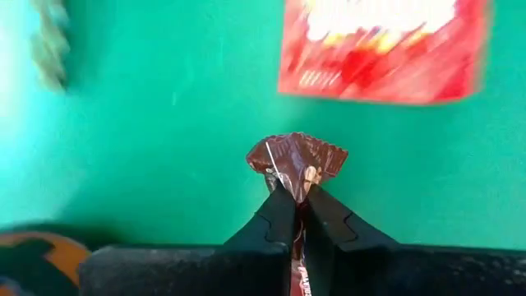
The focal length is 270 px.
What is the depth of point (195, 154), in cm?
15.9
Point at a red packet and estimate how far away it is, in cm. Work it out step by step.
Location: (380, 50)
Edges: (282, 52), (482, 52)
Apparent size = 482 − 282 = 200 px
Physical size ≈ 8.8 cm
Depth = focal length × physical size / apparent size = 270 × 8.8 / 200 = 11.9 cm
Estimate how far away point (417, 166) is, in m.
0.131
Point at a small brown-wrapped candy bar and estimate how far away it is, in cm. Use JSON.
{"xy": [298, 160], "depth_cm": 10.0}
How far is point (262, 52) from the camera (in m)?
0.138
